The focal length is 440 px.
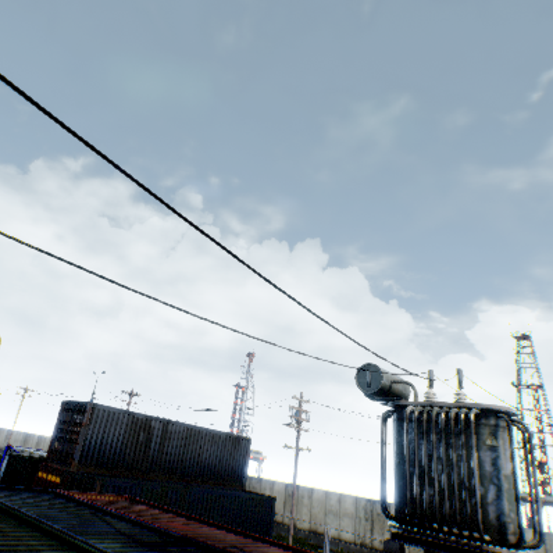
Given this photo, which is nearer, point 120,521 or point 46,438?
point 120,521

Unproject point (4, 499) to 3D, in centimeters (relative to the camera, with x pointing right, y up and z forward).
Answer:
(-633, -517, 997)

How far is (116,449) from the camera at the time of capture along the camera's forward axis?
21.7 m

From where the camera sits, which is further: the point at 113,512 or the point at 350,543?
the point at 350,543

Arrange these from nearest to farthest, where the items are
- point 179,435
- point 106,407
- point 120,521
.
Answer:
point 120,521, point 106,407, point 179,435

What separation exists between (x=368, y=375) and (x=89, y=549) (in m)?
8.04

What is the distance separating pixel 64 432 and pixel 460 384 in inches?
717

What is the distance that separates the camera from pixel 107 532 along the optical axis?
8510 mm

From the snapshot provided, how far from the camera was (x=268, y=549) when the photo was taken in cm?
1010

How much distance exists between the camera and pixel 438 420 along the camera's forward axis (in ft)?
37.4

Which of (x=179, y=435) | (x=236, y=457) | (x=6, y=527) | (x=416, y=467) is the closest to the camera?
(x=6, y=527)

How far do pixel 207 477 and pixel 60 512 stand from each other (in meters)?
17.6

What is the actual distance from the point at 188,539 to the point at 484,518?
619 centimetres

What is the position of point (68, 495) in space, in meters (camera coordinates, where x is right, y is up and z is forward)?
(-5.60, -5.84, 11.69)

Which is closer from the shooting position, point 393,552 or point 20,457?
point 393,552

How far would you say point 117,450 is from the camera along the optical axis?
21.7 metres

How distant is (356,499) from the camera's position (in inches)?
1301

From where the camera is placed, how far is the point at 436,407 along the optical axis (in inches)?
443

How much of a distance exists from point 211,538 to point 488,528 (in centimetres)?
581

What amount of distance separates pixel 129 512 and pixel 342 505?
25.5m

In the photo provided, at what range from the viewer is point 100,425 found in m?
21.2

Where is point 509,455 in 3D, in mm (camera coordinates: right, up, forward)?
(5020, -3885, 10654)

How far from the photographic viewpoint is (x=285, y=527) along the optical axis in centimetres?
3531
